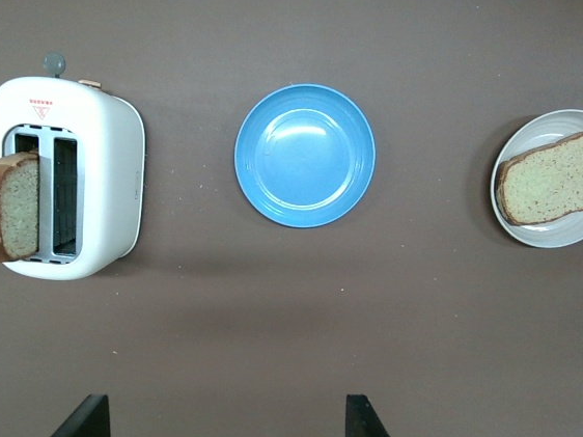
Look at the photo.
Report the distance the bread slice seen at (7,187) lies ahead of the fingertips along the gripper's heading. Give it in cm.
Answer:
I'd say 22.6 cm.
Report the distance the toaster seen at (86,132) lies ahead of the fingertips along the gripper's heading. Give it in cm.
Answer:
I'd say 27.6 cm.
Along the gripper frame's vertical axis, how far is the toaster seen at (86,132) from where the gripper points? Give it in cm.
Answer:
The gripper's vertical error to the toaster seen at (86,132), expressed in its own frame, is 16.6 cm up.
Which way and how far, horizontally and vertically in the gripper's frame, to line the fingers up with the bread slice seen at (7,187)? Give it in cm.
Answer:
It's 22.6 cm left and 10.4 cm up in the gripper's frame.
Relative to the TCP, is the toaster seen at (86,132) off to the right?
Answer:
No.
